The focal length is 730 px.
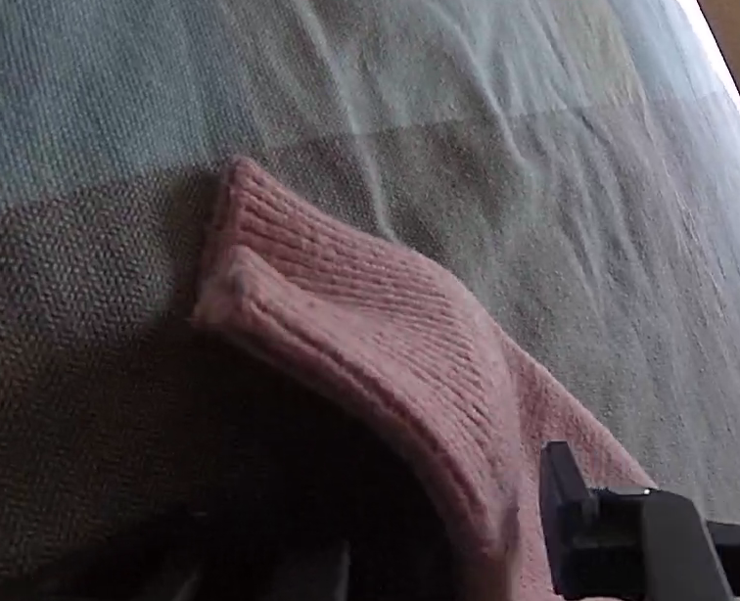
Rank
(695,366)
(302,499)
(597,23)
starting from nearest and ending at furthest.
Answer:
(302,499) < (695,366) < (597,23)

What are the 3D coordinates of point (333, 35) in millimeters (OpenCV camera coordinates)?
(-9, -58, 155)

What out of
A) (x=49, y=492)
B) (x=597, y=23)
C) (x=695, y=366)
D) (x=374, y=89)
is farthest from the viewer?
(x=597, y=23)

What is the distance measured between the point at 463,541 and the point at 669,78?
1.410 feet

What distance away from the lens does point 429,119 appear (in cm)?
17.6

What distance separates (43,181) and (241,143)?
41mm

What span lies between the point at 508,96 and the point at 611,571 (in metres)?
0.156

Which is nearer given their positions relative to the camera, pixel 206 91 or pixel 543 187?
pixel 206 91

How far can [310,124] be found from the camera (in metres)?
0.141

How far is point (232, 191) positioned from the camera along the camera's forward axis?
0.377ft

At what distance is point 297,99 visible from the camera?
140mm

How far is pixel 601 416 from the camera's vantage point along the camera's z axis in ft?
0.650

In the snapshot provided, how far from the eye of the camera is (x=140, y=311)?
0.329 ft

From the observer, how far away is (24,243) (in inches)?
3.48

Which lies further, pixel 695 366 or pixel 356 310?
pixel 695 366

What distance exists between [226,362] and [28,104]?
4.8cm

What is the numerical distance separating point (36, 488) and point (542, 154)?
0.185 meters

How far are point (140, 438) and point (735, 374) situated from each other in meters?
0.326

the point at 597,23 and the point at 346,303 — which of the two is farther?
the point at 597,23

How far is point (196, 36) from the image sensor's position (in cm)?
12.3

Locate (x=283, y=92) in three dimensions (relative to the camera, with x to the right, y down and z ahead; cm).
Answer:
(-1.8, -4.0, 13.7)

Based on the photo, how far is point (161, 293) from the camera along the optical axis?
0.104 metres

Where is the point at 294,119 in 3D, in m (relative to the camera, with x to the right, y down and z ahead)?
(-0.015, -0.034, 0.137)
